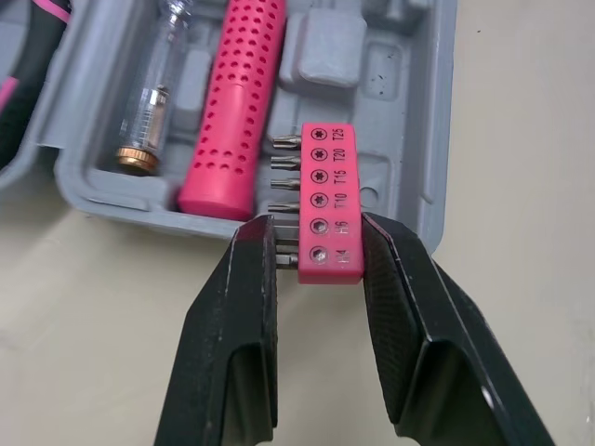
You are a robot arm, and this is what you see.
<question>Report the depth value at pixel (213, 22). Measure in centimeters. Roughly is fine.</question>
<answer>13 centimeters</answer>
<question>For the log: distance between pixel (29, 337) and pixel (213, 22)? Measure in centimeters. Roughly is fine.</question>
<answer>12 centimeters</answer>
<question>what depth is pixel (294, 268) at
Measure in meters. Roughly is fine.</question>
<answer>0.09 meters</answer>
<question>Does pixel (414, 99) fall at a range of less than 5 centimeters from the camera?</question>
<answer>No</answer>
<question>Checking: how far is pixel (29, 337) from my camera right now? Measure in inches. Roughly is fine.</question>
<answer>4 inches</answer>
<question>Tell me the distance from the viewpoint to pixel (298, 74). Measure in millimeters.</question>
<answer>119 millimeters</answer>
